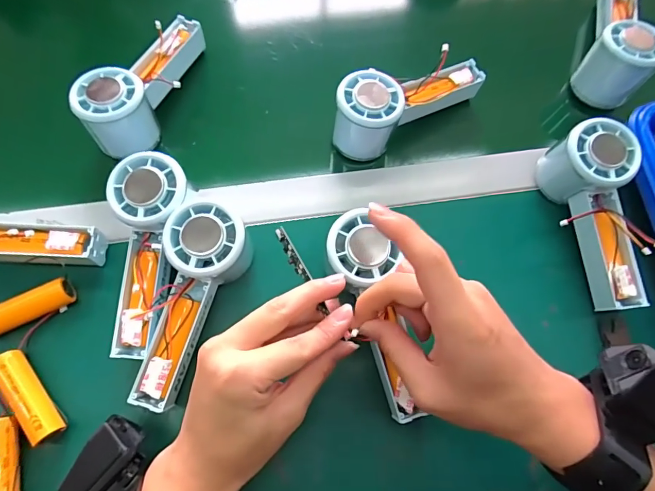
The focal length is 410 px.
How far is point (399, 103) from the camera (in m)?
0.352
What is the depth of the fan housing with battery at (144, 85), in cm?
37.5
